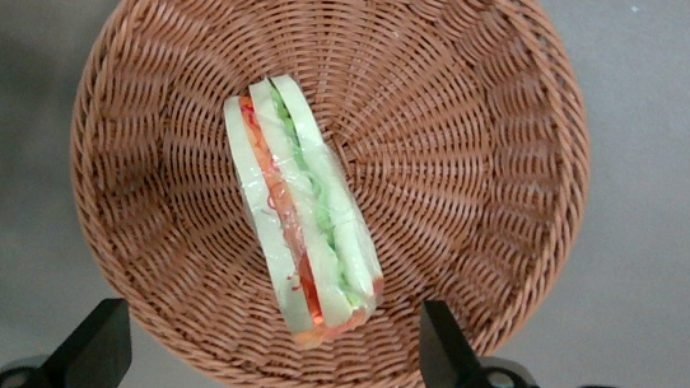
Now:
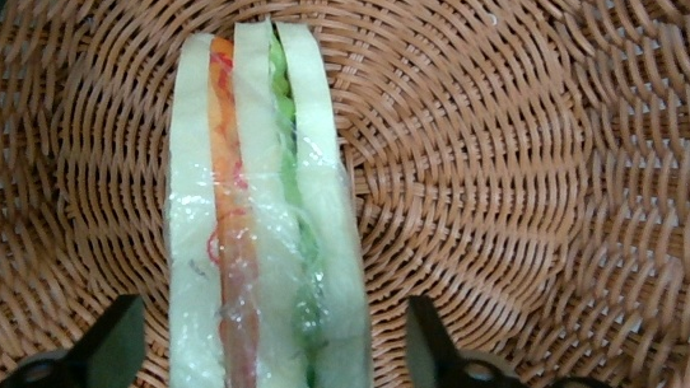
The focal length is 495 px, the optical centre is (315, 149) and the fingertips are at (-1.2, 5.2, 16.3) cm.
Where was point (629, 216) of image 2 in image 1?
[512, 187]
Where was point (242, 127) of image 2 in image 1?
[268, 141]
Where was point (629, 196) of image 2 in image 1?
[512, 174]
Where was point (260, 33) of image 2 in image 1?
[264, 87]
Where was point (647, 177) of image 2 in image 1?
[521, 162]
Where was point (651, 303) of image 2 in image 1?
[522, 235]
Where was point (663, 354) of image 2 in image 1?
[525, 265]
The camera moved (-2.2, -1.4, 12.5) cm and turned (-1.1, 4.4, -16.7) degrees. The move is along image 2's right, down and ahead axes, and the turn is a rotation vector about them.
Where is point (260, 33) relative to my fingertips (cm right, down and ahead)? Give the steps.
Same point in image 1: (264, 87)
Lens distortion: small
Corrected for the turn = (264, 87) rotated by (1.1, -4.4, 16.7) degrees = (247, 59)
Shift in y = 59 − 33 = 26 px
Pixels from centre = 59 − 149 = -90 px
Depth = (focal length × move down − pixels from centre × move ahead) / shift = (495 × (-1.4) − (-90) × 12.5) / 26 = (-693 − (-1125)) / 26 = 432 / 26 = 16.6 cm
Right of the camera = (x − centre x) × depth / focal length = (260 − 315) × 16.6 / 495 = -1.8 cm
Down from the camera = (y − centre y) × depth / focal length = (33 − 149) × 16.6 / 495 = -3.9 cm
From the fingertips = (right, down, depth) − fingertips = (-1.8, -3.9, 16.6) − (-1.2, 5.2, 16.3) = (-0.6, -9.1, 0.3) cm
Between the fingers? no
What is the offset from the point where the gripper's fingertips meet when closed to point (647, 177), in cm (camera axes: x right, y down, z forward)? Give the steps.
Same point in image 1: (521, 162)
Lens distortion: small
Corrected for the turn = (521, 162) rotated by (1.1, -4.4, 16.7) degrees = (467, 204)
Shift in x = 467 − 647 = -180 px
Pixels from centre = 467 − 315 = 152 px
Depth = (focal length × move right − pixels from centre × move ahead) / shift = (495 × (-2.2) − 152 × 12.5) / (-180) = (-1089 − 1900) / (-180) = -2989 / (-180) = 16.6 cm
Right of the camera = (x − centre x) × depth / focal length = (647 − 315) × 16.6 / 495 = 11.1 cm
Down from the camera = (y − centre y) × depth / focal length = (177 − 149) × 16.6 / 495 = 0.9 cm
From the fingertips = (right, down, depth) − fingertips = (11.1, 0.9, 16.6) − (-1.2, 5.2, 16.3) = (12.3, -4.3, 0.3) cm
Between the fingers? no
